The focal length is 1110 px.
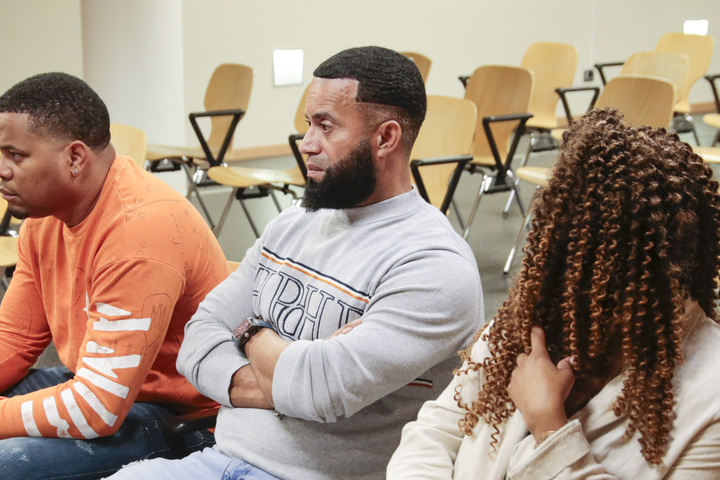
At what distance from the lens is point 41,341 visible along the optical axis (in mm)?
2193

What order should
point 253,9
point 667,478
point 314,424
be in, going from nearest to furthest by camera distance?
1. point 667,478
2. point 314,424
3. point 253,9

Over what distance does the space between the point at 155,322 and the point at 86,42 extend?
14.8 feet

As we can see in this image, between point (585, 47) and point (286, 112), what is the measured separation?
10.9 feet

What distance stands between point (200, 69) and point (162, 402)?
255 inches

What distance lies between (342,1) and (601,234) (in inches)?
308

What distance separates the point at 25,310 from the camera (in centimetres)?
216

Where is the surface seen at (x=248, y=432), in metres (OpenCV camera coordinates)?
(-0.18, 0.31, 1.79)

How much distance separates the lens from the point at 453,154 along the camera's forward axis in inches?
197

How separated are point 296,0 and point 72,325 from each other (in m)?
6.91

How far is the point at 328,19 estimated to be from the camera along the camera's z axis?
29.1 feet

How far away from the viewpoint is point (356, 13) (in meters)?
9.02

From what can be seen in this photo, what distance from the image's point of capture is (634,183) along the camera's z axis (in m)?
1.34

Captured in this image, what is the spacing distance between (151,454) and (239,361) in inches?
11.5

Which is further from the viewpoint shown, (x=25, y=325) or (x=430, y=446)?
(x=25, y=325)

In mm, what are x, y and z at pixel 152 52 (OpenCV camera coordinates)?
(-1132, -1022, 6042)

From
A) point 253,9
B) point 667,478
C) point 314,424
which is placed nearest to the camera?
point 667,478

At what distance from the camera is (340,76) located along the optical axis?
1906mm

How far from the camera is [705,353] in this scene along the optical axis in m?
1.33

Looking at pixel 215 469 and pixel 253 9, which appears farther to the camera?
pixel 253 9

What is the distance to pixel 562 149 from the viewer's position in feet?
4.77

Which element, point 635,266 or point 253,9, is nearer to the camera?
point 635,266

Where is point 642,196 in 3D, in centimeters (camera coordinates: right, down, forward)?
(33, -5, 134)
